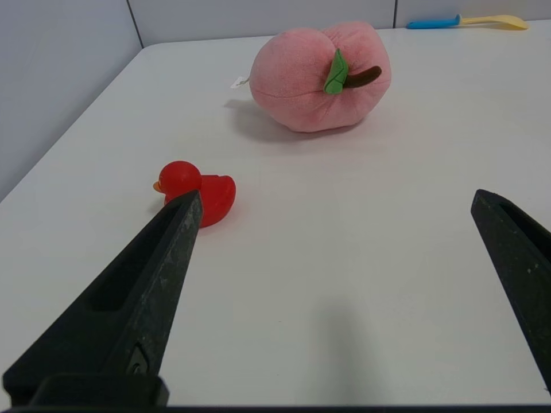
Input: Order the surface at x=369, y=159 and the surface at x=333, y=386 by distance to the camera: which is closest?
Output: The nearer one is the surface at x=333, y=386.
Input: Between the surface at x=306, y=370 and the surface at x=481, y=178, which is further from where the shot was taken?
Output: Farther: the surface at x=481, y=178
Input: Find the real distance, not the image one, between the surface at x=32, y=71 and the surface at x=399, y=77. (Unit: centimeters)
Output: I'd say 38.6 cm.
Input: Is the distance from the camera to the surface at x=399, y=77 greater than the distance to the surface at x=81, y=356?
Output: Yes
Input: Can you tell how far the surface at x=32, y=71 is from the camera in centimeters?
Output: About 38.3 cm from the camera.
